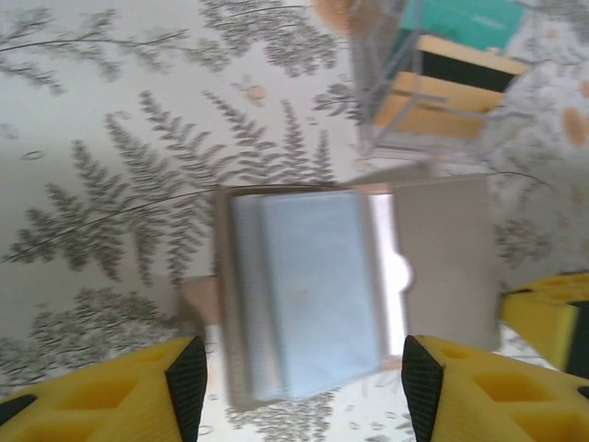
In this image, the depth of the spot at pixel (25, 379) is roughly 13 cm.
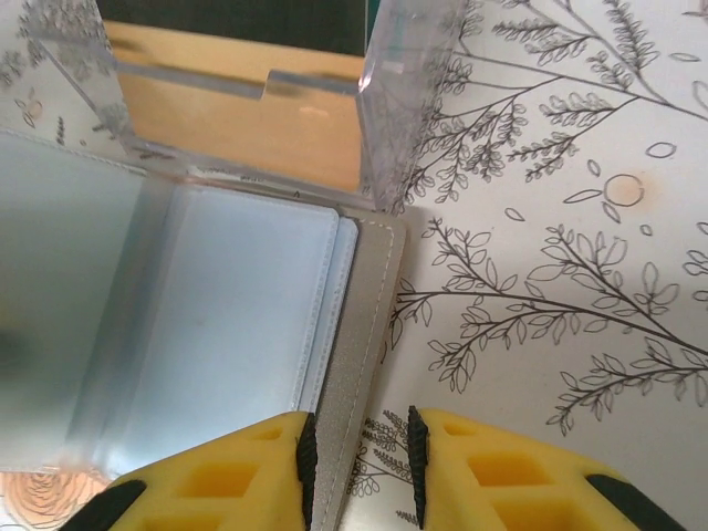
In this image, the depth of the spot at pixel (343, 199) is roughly 13 cm.
